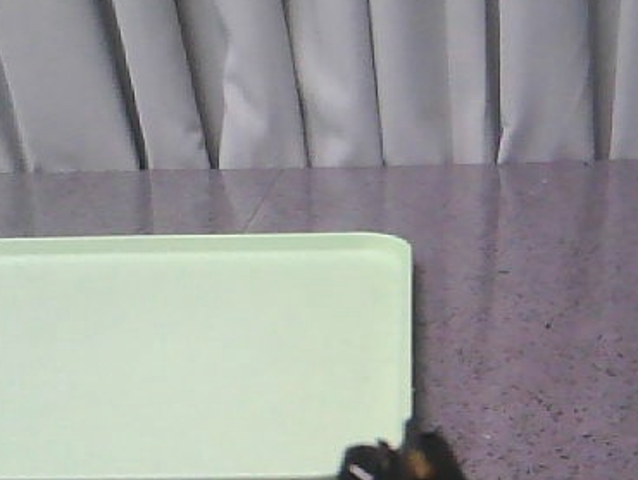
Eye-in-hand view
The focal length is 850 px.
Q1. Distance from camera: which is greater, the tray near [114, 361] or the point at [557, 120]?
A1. It's the point at [557, 120].

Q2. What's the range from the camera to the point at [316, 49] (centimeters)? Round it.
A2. 74 centimeters.

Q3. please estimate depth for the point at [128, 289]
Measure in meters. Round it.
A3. Around 0.49 meters.

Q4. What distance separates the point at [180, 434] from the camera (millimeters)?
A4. Roughly 335 millimeters from the viewpoint.

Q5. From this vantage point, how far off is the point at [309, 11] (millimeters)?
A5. 735 millimeters, roughly.

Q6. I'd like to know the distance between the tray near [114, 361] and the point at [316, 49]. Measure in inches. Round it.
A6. About 16 inches, straight-line.

